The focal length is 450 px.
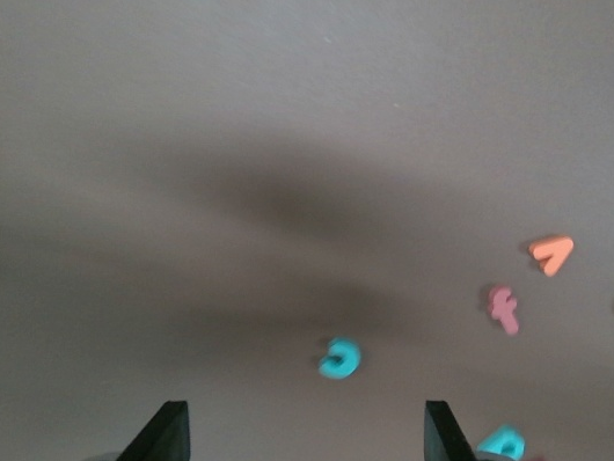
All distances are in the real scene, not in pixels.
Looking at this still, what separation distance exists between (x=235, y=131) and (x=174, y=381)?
16.3 centimetres

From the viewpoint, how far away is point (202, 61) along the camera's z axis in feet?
0.77

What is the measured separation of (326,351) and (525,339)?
0.437 ft

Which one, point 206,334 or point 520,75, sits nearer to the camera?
point 520,75

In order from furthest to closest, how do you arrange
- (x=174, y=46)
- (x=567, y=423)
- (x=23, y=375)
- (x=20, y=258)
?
(x=567, y=423) → (x=23, y=375) → (x=20, y=258) → (x=174, y=46)

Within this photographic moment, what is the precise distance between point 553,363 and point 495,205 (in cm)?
12.4

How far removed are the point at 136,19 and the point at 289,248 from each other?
14.2cm

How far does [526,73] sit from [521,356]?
0.591ft

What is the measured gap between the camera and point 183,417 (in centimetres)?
14.9

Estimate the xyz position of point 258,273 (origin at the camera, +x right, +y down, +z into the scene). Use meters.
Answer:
(-0.028, 0.026, 0.269)

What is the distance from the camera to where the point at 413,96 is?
0.24m

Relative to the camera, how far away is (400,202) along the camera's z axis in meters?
0.26

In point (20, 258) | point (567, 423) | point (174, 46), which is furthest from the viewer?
point (567, 423)

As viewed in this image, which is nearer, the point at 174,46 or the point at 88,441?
the point at 174,46

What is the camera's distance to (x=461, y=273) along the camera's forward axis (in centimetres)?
27.3

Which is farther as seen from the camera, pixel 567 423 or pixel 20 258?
pixel 567 423

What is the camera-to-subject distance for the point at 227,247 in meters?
0.26

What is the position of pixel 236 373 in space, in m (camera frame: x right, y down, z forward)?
(-0.045, 0.092, 0.288)

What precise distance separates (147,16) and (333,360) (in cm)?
21.9

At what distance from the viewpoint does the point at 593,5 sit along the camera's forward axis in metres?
0.23

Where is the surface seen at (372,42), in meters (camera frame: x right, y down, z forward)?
(0.034, -0.098, 0.235)

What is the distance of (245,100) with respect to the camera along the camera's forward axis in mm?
242

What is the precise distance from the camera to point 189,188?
25.4 centimetres
